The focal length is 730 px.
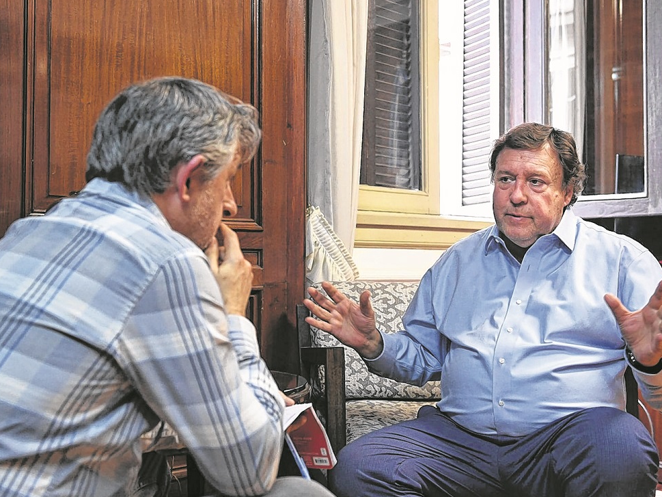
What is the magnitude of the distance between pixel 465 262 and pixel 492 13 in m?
2.03

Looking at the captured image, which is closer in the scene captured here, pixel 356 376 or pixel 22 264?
pixel 22 264

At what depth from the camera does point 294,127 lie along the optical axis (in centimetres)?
230

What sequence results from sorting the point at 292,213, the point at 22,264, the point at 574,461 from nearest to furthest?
the point at 22,264 → the point at 574,461 → the point at 292,213

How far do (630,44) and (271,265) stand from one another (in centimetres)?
199

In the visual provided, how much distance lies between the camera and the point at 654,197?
117 inches

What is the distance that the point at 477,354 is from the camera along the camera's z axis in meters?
1.84

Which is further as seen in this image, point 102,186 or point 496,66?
point 496,66

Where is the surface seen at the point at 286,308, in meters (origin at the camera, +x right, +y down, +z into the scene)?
(-0.14, 0.19, 2.29)

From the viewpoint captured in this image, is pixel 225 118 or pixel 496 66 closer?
pixel 225 118

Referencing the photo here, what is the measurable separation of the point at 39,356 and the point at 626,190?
2781 mm

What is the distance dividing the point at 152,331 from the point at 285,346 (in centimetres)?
134

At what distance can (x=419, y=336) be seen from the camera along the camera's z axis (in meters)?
2.01

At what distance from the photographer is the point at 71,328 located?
36.1 inches

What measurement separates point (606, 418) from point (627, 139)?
192 cm

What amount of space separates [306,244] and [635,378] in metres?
1.16

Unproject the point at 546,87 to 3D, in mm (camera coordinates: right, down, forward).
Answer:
(975, -728, 3311)

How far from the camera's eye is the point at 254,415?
99 centimetres

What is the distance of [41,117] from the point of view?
1755mm

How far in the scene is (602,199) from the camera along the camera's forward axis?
3.16 metres

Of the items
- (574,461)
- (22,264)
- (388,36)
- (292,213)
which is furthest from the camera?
(388,36)

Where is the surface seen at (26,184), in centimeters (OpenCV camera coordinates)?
(-72, -15, 172)

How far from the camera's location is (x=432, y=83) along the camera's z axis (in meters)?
3.22
